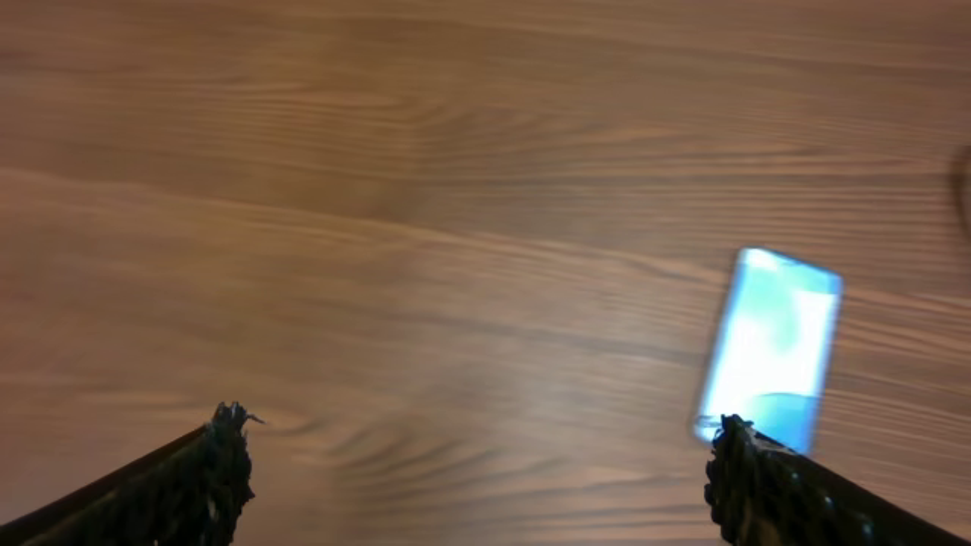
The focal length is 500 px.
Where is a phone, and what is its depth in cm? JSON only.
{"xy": [774, 342], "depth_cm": 36.7}
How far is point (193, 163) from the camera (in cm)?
42.8
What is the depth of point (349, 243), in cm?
40.3
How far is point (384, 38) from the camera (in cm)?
46.6
